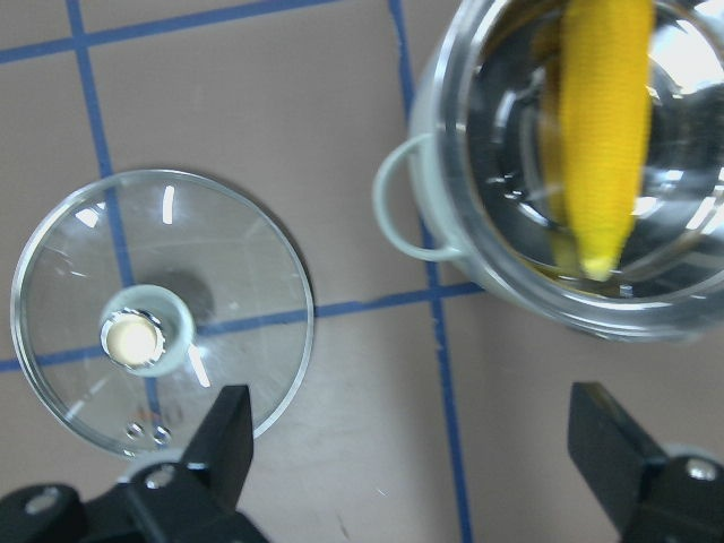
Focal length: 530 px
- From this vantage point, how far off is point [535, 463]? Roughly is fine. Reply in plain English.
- The range from the camera to point [535, 463] is 43 centimetres.
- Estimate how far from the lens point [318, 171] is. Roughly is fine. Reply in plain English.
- From the viewpoint of this photo, point [318, 171] is 40 centimetres away.
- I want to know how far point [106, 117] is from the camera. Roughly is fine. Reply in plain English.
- Point [106, 117] has a depth from the camera of 39 centimetres.
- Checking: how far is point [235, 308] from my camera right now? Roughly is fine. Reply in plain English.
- The photo places point [235, 308] at a depth of 41 centimetres.
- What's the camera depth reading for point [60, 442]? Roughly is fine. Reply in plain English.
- The distance between the camera and point [60, 442] comes out to 42 centimetres.
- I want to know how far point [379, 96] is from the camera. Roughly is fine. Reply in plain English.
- Point [379, 96] is at a depth of 39 centimetres.
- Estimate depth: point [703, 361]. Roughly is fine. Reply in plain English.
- The distance between the lens and point [703, 361] is 42 centimetres.
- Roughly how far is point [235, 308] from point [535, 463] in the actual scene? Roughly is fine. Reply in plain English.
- A straight line from point [235, 308] to point [535, 463] would be 27 centimetres long.
